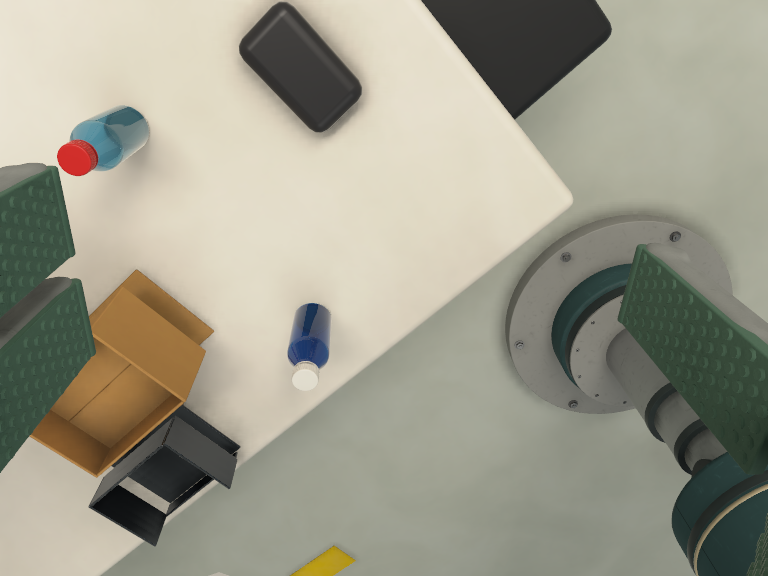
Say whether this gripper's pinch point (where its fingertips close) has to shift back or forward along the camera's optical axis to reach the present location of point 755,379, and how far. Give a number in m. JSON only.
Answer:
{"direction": "back", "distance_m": 0.053}

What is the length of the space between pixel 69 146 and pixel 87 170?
19mm

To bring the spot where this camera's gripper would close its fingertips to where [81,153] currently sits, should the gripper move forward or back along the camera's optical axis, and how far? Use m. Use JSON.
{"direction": "forward", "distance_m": 0.241}

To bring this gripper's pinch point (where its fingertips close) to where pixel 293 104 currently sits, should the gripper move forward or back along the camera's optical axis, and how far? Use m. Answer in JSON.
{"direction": "forward", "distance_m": 0.315}

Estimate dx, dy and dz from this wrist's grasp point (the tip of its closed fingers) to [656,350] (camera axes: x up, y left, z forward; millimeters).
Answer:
(-22, -83, -13)

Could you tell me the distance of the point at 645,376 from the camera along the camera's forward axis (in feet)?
3.935

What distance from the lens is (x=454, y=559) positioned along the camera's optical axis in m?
1.903

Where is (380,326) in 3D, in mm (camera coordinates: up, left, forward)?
(-41, 4, 622)

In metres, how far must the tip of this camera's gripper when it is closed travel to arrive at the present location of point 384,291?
0.427

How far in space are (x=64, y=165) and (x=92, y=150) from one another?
0.072 ft

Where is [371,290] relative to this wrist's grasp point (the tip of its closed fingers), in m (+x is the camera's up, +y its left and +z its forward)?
(-0.007, 0.006, 0.426)

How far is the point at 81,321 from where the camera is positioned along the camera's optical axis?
173 millimetres

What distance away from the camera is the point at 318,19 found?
1.585 feet

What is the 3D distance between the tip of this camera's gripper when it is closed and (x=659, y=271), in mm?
85

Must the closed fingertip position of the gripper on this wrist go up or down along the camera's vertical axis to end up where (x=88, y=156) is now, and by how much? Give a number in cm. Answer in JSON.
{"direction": "up", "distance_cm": 9.0}

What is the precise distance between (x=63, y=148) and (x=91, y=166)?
2.1cm

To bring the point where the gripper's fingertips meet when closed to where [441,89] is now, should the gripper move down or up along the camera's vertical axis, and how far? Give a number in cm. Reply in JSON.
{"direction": "up", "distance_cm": 17.1}

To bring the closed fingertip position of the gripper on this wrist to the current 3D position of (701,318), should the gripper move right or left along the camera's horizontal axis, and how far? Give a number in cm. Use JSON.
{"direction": "right", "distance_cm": 8.5}

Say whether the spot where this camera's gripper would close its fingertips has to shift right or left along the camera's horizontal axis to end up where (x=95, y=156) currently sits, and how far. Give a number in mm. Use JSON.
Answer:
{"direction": "left", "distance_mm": 204}

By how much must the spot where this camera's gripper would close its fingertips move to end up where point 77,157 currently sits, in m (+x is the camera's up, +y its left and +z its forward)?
(0.089, 0.212, 0.242)
